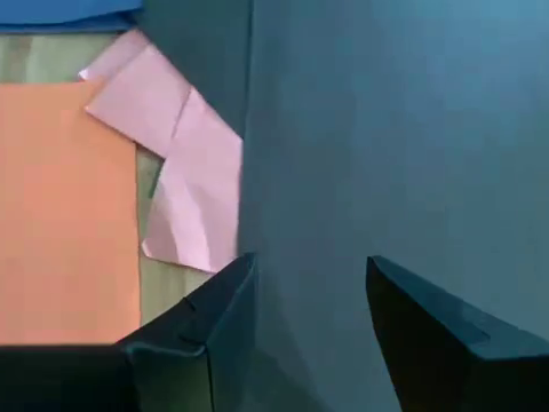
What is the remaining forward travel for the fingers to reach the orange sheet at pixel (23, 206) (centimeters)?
Ignoring sideways offset, the orange sheet at pixel (23, 206) is ahead of the fingertips along the gripper's axis by 6 centimeters.

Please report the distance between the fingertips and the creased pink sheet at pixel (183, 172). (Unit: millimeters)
The creased pink sheet at pixel (183, 172) lies roughly 99 millimeters from the fingertips.

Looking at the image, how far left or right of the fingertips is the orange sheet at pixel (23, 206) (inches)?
With respect to the gripper tips, the lateral displacement of the orange sheet at pixel (23, 206) is 5 inches left.

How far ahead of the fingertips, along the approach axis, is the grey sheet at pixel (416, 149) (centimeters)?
Measured along the approach axis, the fingertips are short of the grey sheet at pixel (416, 149) by 11 centimeters.

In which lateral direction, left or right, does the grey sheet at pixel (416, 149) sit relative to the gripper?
The lateral correction needed for the grey sheet at pixel (416, 149) is to the right.

